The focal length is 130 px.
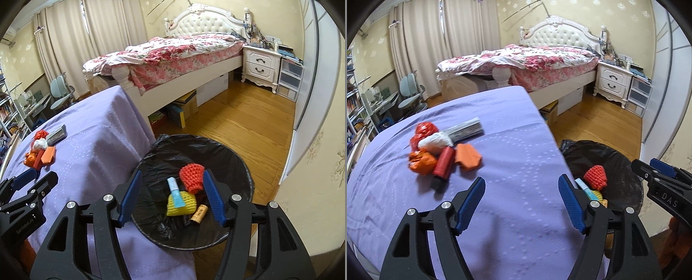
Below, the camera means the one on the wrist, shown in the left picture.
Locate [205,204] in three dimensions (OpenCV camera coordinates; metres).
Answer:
(0.078, 0.159, 0.286)

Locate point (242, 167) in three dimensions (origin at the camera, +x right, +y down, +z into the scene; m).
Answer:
(0.152, 0.062, 0.259)

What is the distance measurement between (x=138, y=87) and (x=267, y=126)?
106.2 centimetres

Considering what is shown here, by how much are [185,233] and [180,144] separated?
0.22 metres

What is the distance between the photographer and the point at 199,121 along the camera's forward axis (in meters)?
1.12

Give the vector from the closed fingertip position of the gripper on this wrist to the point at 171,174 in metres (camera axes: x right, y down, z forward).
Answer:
(-0.005, 0.057, 0.211)

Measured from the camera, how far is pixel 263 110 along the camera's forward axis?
3.617 ft

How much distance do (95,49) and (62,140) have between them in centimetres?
288.1

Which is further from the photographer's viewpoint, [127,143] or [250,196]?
[127,143]

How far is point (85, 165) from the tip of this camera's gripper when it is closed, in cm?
13.3

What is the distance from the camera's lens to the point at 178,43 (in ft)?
2.98

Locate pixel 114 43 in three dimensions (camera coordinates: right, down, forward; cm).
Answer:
(-128.4, -210.3, 214.9)

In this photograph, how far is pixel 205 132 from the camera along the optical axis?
3.347 ft

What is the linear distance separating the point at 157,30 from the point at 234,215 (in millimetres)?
3672

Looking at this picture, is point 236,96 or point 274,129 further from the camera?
point 236,96

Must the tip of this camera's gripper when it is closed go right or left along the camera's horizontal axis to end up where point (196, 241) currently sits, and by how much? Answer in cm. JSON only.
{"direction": "right", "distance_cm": 4.1}

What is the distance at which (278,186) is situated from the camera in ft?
1.92

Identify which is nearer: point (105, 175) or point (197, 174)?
point (105, 175)

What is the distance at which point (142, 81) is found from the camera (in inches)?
27.04

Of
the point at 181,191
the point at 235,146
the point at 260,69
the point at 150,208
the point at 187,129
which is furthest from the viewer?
the point at 260,69

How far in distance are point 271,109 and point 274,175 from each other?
819mm

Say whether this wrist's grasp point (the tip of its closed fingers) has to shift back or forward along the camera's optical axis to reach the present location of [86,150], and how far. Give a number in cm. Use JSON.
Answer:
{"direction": "forward", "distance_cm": 5.2}

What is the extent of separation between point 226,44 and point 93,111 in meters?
1.41

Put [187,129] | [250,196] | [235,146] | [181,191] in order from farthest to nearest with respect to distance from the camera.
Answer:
[187,129] → [235,146] → [181,191] → [250,196]

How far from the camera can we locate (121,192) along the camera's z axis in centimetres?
8.0

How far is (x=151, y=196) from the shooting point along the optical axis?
296 millimetres

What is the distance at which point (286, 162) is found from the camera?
2.223ft
